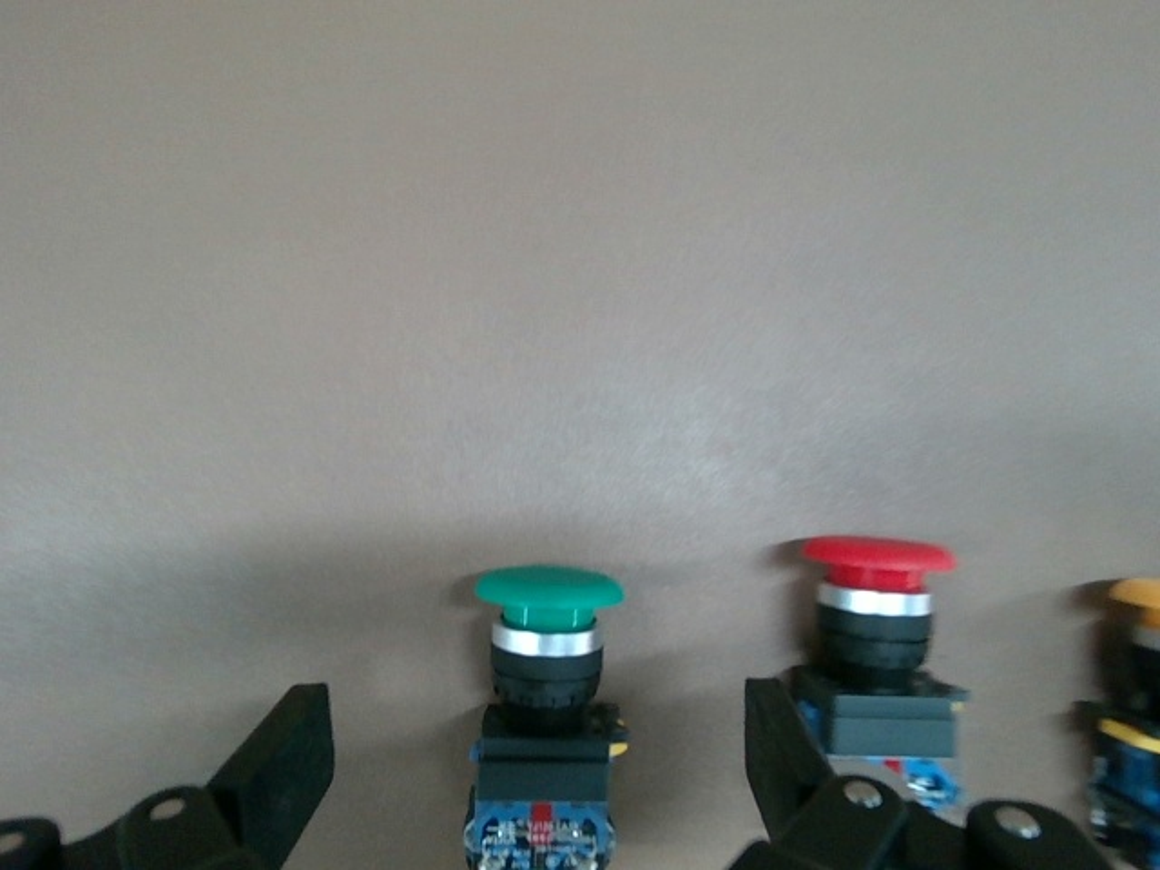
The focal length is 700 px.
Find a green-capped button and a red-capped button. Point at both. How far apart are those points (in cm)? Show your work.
Green-capped button: pixel (548, 591), depth ≈ 17.1 cm
Red-capped button: pixel (874, 626), depth ≈ 17.8 cm
Offset across the image ≈ 8.3 cm
Depth offset = 17.8 − 17.1 = 0.7 cm
Distance = √(offset across the image² + depth offset²) = √(8.3² + 0.7²) = 8.3 cm
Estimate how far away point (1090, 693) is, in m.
0.205
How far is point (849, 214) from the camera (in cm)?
21.7
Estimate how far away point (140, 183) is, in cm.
20.5
